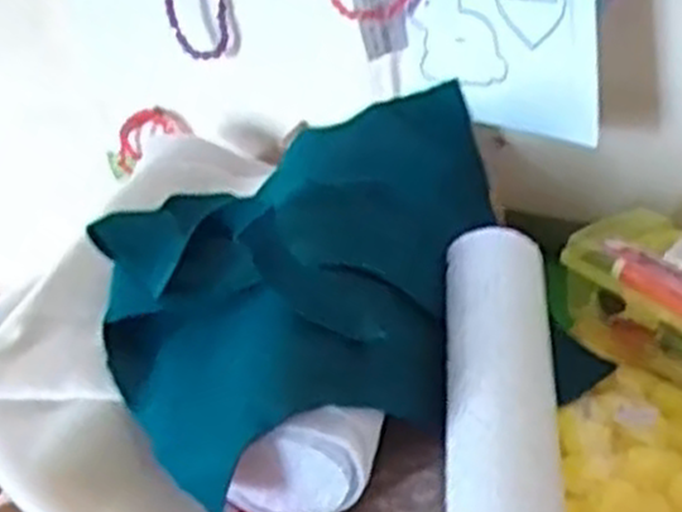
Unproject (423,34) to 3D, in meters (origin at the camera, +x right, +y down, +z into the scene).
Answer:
(0.052, -0.139, 0.607)

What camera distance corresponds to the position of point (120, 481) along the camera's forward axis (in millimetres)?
454

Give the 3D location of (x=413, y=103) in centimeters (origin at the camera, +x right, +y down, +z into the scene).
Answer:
(4.6, -9.6, 60.6)

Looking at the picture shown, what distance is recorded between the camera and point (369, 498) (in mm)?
442

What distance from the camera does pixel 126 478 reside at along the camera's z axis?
454 millimetres

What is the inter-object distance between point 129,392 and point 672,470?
0.881 feet

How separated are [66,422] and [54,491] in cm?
3.9

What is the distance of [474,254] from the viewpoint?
19.91 inches

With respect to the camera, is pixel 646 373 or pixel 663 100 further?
pixel 663 100

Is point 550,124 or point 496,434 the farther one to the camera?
point 550,124

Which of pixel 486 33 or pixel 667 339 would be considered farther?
pixel 486 33

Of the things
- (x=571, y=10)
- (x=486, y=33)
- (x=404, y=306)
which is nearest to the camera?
(x=404, y=306)

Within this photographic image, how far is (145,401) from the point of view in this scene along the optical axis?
1.581 feet

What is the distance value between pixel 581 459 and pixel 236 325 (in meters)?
0.18

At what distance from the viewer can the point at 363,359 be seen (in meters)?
0.45

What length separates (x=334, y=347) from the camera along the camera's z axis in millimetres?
440

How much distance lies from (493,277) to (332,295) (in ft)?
0.30

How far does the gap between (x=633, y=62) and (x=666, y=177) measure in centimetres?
7.6

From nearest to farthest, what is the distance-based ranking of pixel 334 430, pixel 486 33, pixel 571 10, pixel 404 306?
pixel 334 430 → pixel 404 306 → pixel 571 10 → pixel 486 33

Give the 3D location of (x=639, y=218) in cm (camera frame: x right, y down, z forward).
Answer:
(17.0, -2.2, 54.9)

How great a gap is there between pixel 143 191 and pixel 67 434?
0.21m

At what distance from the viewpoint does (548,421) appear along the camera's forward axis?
0.45 m

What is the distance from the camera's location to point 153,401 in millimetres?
477
